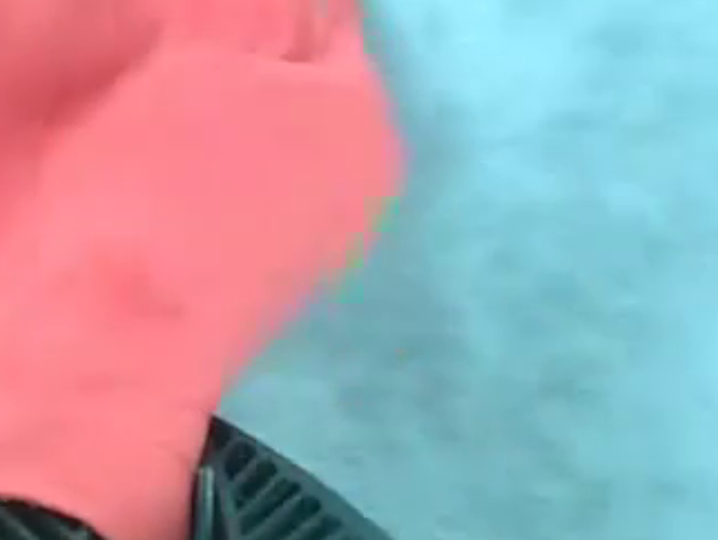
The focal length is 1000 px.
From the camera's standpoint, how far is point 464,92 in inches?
10.10

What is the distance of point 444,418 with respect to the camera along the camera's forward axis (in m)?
0.259

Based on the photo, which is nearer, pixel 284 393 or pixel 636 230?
pixel 284 393

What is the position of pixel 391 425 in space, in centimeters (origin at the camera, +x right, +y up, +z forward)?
(0.8, -3.9, 25.4)

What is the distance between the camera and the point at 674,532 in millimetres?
285

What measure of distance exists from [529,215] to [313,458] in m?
0.083

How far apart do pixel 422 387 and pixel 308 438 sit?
0.032m

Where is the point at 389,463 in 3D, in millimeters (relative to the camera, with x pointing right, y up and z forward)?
(7, -48, 255)

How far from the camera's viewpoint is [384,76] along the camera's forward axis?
24.9cm

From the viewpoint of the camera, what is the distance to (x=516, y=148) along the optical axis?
0.262 meters

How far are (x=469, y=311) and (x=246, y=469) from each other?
0.475 feet

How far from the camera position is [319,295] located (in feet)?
0.810

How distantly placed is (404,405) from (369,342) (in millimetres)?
19

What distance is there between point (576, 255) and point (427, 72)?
0.062 m

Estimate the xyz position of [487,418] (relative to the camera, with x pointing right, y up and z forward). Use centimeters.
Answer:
(3.3, -3.8, 26.3)

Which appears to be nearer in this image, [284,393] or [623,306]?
[284,393]

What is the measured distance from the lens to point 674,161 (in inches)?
10.96

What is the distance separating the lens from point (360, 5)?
0.245 meters

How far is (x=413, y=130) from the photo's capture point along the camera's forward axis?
25.2 cm

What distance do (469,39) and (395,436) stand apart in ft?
0.331
